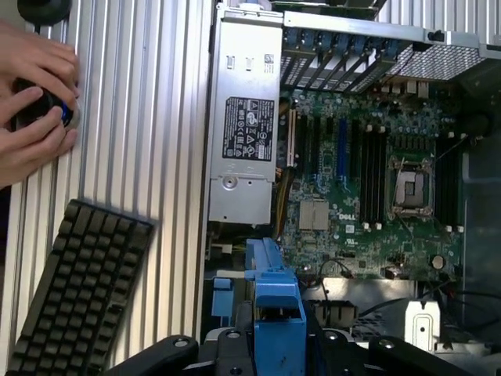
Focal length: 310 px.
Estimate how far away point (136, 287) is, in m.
0.456
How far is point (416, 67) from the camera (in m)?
0.414
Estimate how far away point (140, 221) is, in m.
0.446
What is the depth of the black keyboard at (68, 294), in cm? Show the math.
Physical span ≈ 12.2 cm
Edge pixels: (39, 283), (123, 315)
Span in pixels = √((123 − 39)² + (315 − 283)²) = 90 px
Distance from the camera = focal length × physical span / span in pixels = 310 × 12.2 / 90 = 42.0 cm
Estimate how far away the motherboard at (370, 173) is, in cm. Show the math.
Physical span ≈ 28.8 cm
Edge pixels: (369, 277), (372, 93)
Span in pixels = √((372 − 369)² + (277 − 93)²) = 184 px
Distance from the camera = focal length × physical span / span in pixels = 310 × 28.8 / 184 = 48.5 cm
